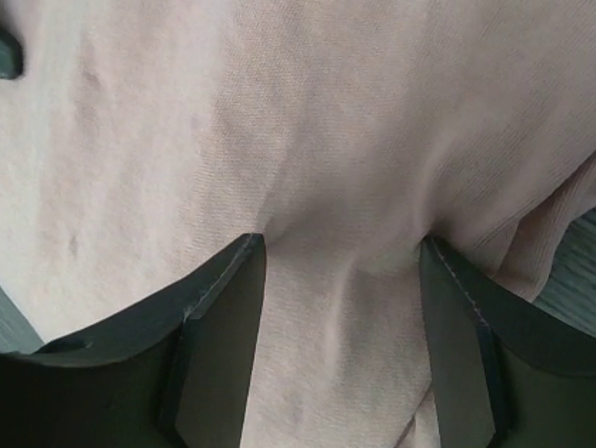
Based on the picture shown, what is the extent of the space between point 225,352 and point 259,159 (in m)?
0.057

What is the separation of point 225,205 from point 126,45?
0.062m

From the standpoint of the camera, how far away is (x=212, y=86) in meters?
0.149

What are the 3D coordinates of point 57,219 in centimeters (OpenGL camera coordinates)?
(-8.3, 0.2, -20.2)

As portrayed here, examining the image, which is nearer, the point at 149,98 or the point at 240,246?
the point at 240,246

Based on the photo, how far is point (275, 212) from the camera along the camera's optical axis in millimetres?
149

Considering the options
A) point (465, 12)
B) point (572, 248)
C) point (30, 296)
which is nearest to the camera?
point (465, 12)

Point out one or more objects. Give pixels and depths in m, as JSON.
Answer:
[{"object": "puckered pink cloth", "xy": [290, 25], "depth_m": 0.135}]

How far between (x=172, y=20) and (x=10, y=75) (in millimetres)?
80

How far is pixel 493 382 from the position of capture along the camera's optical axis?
0.074m

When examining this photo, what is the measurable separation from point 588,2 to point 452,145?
40 millimetres

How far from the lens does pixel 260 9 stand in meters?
0.137

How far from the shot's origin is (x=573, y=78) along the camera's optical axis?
106mm

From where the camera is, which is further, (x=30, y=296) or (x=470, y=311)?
(x=30, y=296)

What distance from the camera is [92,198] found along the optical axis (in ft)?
0.627

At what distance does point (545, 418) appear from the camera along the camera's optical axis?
0.056 m

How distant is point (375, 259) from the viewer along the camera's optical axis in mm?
144

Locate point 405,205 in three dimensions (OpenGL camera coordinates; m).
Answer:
(0.026, 0.005, -0.134)
